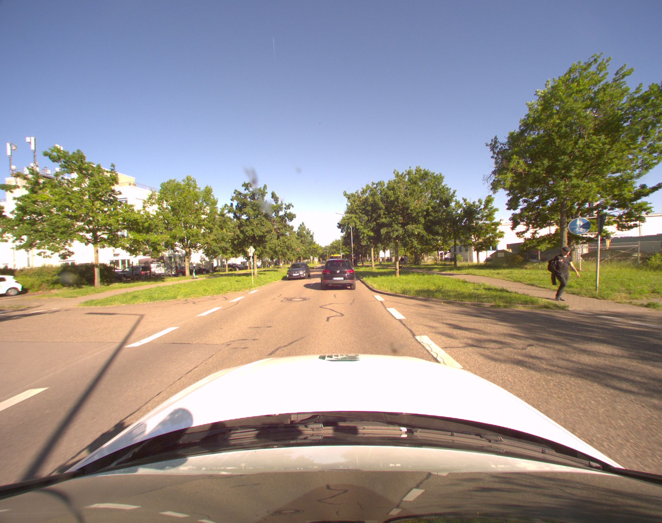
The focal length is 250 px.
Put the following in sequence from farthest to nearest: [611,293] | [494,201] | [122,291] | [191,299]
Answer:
[494,201]
[122,291]
[191,299]
[611,293]

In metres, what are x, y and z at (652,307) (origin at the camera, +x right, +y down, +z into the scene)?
(9.22, 1.37, 7.21)

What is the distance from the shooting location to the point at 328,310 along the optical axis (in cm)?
762

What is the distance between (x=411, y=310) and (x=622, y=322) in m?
4.60

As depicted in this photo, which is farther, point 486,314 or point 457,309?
point 457,309

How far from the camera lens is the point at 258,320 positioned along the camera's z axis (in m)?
6.65

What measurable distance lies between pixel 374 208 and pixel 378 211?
87 centimetres

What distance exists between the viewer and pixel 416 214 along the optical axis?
1593 cm

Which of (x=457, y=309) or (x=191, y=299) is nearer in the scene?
(x=457, y=309)

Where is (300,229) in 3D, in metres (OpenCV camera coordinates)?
(-8.53, -7.36, 60.11)

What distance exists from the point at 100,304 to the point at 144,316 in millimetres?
6630

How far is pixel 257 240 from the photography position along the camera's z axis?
82.4ft

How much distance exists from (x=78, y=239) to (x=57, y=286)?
6.67m

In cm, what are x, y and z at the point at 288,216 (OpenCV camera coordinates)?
(-466, -425, 2469)

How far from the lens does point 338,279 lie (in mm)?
12051

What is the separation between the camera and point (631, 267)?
14.6 meters

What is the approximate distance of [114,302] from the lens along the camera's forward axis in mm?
12210

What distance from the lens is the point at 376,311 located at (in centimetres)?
742

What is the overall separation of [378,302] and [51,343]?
8684 mm

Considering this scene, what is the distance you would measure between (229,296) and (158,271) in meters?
23.3

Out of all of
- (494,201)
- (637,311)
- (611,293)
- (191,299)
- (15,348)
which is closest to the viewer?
(15,348)

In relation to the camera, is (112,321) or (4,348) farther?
(112,321)

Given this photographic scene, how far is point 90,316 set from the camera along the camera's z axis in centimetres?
885
